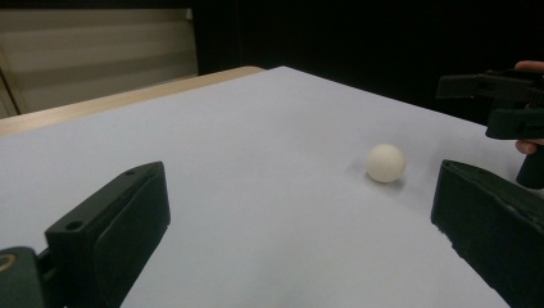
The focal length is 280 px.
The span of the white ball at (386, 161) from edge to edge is 0.04 meters.
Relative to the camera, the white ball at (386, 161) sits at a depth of 0.28 meters.
